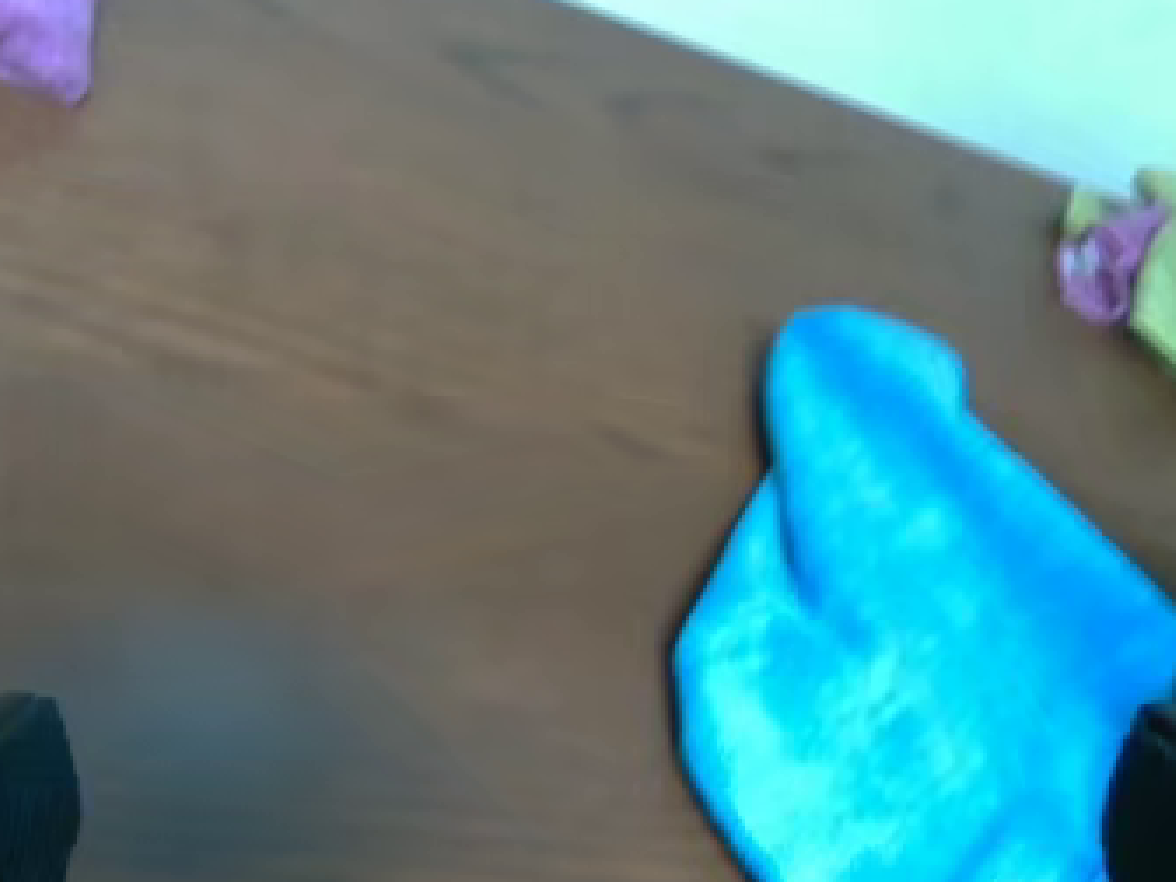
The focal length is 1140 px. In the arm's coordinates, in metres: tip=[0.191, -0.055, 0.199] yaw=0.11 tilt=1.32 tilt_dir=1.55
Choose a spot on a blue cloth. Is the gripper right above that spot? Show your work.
Blue cloth: at (932, 645)
Where the gripper would land: below the picture
Gap right in the picture: about 0.233 m
Gap up in the picture: about 0.188 m
Picture right, in the arm's axes = (cos(yaw), sin(yaw)) = (cos(0.11), sin(0.11)) = (0.994, 0.110)
Picture up, in the arm's axes = (-sin(yaw), cos(yaw)) = (-0.110, 0.994)
Move = gap right * picture right + gap up * picture up = 0.233 * (0.994, 0.110) + 0.188 * (-0.110, 0.994) = (0.211, 0.213) m
Goal = tip + move = (0.191, -0.055) + (0.211, 0.213) = (0.402, 0.158) m
Distance to move = sqrt(0.211^2 + 0.213^2) = 0.300 m
Lined up (within 0.02 m)? 0.300 >= 0.02, so no
